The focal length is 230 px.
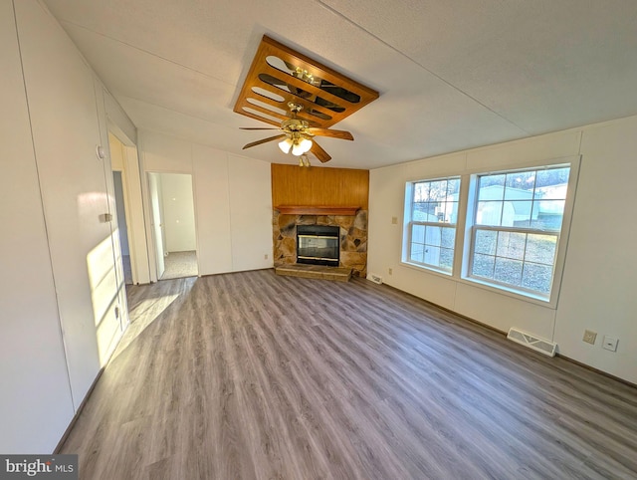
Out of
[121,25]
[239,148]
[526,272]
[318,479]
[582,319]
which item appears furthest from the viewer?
[239,148]

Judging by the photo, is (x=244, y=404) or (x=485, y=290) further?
(x=485, y=290)

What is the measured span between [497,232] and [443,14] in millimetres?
2530

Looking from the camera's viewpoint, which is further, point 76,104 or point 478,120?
point 478,120

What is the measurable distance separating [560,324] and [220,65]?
3.93 meters

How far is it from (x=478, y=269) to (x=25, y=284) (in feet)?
13.3

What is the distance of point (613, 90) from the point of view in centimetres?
160

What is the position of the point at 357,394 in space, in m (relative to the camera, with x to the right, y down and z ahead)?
(0.31, 1.22, 1.84)

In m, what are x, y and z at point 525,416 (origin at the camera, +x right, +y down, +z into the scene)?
(1.47, 1.25, 1.67)

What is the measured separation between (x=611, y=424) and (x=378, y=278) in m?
3.09

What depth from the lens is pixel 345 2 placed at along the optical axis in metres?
1.18

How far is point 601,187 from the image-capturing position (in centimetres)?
204

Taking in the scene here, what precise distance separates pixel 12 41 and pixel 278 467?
2.61 m

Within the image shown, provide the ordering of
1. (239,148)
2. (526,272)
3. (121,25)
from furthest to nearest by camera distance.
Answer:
(239,148)
(526,272)
(121,25)

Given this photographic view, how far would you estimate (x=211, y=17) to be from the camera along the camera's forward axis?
142 centimetres

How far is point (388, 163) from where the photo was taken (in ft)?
13.4

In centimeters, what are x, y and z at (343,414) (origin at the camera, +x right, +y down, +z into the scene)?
(18, 124, 166)

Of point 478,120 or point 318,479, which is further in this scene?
point 478,120

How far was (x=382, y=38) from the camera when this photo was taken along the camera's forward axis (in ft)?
4.53

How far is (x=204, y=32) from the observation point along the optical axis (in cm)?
156

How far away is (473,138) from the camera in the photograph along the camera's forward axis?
2645mm

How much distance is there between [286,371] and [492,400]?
1.65 m

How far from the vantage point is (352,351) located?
7.86 ft
